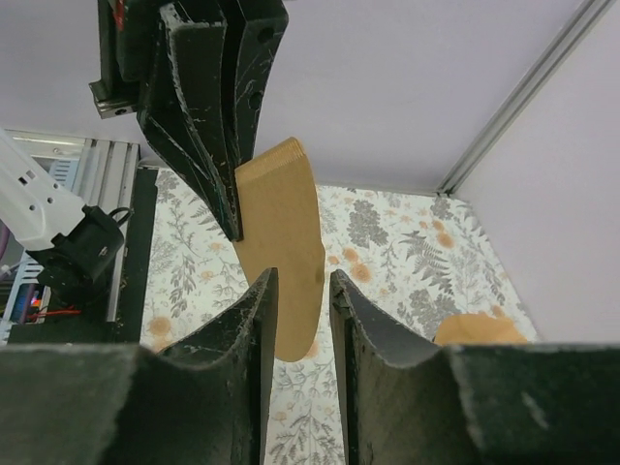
Please determine whether the point at 70,284 is closer to the camera than the point at 415,142.
[A] Yes [B] No
[A]
Depth of the point at 533,212 from the viewer?
[A] 19.5 inches [B] 29.6 inches
[B]
For this image, determine the depth of the point at 568,37.
[A] 26.5 inches [B] 51.1 inches
[A]
Measure the point at 533,212 to the point at 70,284, straight line.
[A] 31.4 inches [B] 18.5 inches
[A]
